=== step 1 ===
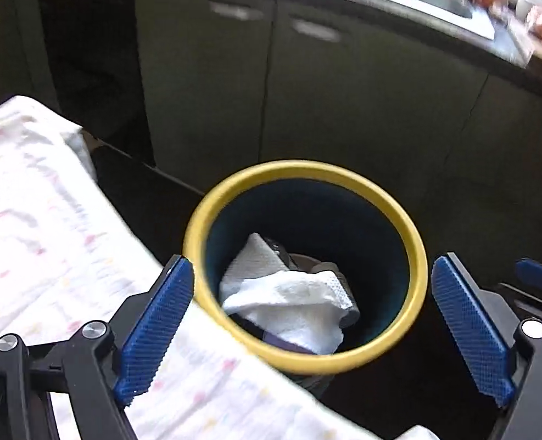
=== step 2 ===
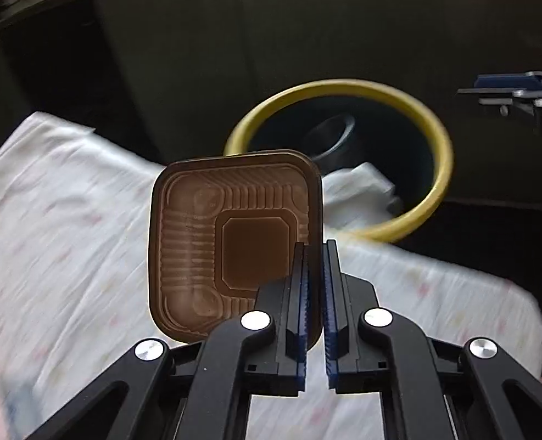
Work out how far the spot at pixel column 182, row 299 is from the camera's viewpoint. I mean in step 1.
11.2 centimeters
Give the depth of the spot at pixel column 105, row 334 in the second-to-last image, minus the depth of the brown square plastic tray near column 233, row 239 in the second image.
-6.0 centimeters
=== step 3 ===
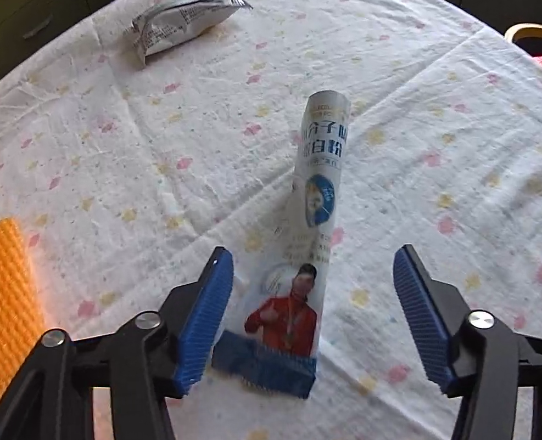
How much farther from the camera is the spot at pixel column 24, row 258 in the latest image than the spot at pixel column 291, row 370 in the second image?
8.5 centimeters
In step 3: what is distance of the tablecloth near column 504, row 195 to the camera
14.6 centimeters
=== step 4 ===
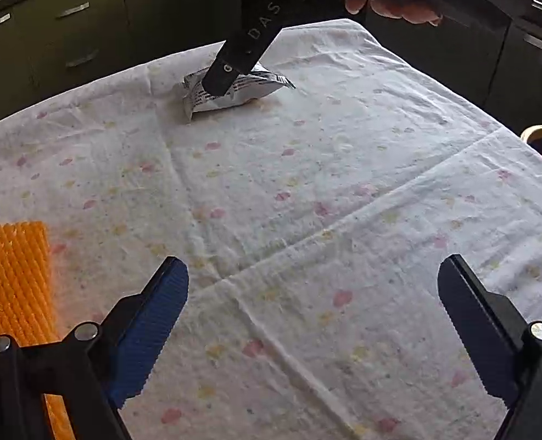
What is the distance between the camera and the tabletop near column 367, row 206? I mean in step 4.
19.9 centimeters
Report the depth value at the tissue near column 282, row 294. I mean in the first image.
32.7 centimeters
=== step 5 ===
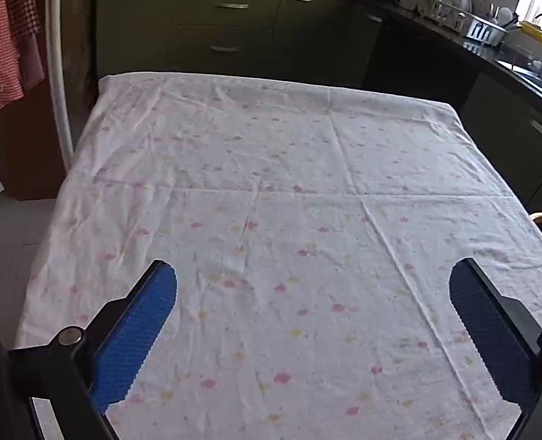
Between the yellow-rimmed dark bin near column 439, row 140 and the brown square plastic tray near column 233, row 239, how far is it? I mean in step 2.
27.8 centimeters
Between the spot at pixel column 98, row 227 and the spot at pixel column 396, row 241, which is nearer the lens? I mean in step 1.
the spot at pixel column 98, row 227
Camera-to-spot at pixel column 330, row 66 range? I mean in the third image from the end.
19.9 centimeters
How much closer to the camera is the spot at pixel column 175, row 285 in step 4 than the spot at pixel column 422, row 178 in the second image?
24.4 centimeters
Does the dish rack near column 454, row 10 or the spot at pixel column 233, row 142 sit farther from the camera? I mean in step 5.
the dish rack near column 454, row 10
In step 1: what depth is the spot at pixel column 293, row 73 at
62.4 centimeters
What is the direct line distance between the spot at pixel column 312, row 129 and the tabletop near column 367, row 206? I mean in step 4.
8.4 centimeters
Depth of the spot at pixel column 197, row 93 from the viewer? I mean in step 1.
78.5 centimeters
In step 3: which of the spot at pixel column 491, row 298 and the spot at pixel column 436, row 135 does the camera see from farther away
the spot at pixel column 436, row 135
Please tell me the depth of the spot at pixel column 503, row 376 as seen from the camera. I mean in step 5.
6.6 centimeters
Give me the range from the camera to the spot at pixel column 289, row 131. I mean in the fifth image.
43.8 centimeters
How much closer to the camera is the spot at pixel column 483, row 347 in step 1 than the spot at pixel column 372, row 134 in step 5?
40.4 centimeters
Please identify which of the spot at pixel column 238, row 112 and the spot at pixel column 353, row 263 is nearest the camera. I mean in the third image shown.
the spot at pixel column 353, row 263
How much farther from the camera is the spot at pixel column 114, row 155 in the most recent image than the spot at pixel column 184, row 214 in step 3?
18.5 centimeters
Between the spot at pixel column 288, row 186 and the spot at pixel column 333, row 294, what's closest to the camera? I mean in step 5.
the spot at pixel column 333, row 294
